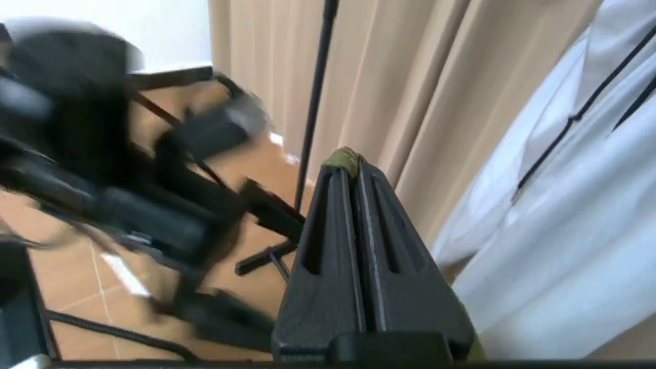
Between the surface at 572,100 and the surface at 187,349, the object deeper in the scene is the surface at 187,349.
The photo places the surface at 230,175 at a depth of 133.1 centimetres.
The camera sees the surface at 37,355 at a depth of 41.8 centimetres.
